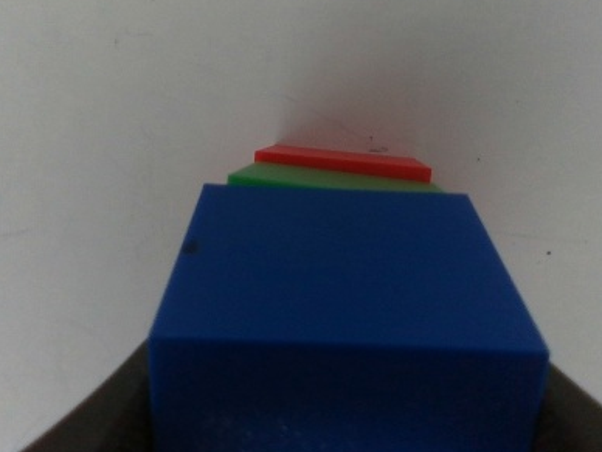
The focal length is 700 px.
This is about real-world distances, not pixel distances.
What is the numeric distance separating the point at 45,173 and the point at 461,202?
16.2 centimetres

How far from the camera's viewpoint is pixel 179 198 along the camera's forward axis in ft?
0.812

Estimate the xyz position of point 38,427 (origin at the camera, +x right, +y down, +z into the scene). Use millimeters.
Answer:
(-97, 74, 259)

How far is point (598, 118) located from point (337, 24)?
9.3 centimetres

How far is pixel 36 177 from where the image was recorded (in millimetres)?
249

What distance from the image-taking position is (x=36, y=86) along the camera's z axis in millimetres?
245

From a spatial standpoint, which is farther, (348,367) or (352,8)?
(352,8)

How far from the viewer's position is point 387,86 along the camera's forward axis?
0.239 metres

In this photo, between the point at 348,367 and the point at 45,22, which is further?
the point at 45,22

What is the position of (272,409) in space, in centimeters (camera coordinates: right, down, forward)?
(-0.4, 2.6, 9.9)

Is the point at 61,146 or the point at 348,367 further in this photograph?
the point at 61,146

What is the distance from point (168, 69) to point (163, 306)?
6.22 inches

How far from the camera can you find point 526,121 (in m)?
0.239

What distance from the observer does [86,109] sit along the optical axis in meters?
0.246

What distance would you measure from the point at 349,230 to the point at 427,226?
15 mm

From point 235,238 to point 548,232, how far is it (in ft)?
0.503

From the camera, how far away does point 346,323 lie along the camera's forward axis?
101 mm

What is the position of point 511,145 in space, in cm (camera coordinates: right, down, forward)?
(7.1, -2.7, 24.0)

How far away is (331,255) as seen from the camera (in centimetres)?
11.9

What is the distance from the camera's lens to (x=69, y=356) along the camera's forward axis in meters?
0.256

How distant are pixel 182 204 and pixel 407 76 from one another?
9.0 cm
